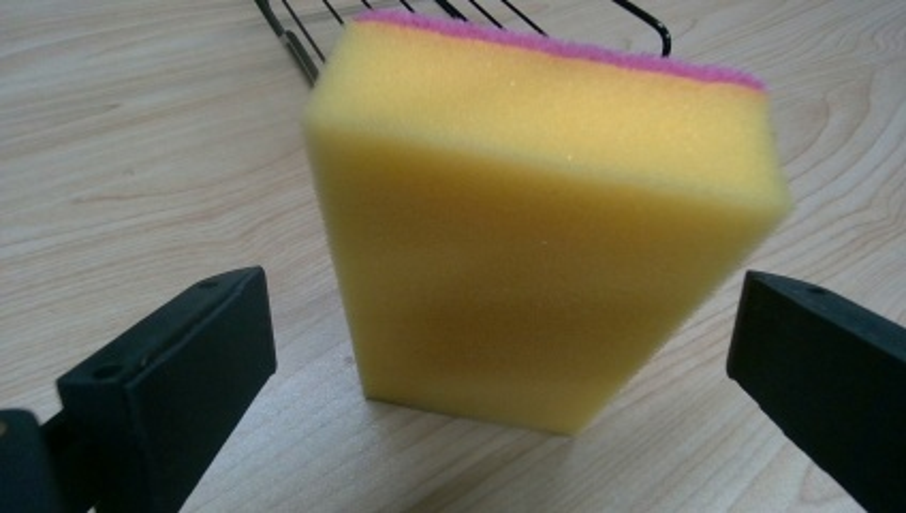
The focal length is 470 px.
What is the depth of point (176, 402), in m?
0.063
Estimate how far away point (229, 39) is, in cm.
26.0
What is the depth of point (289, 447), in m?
0.141
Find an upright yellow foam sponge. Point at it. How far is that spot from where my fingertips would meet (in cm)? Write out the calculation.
Where the fingertips would meet: at (492, 287), depth ≈ 11.4 cm
Upright yellow foam sponge: at (535, 214), depth ≈ 7.2 cm
Ahead = object depth - fingertip depth = 7.2 - 11.4 = -4.2 cm
Right of the fingertips ≈ 0.3 cm
Down from the fingertips ≈ -1.4 cm
Distance = sqrt(ahead^2 + right^2 + down^2) = sqrt((-4.2)^2 + 0.3^2 + (-1.4)^2) = 4.4 cm
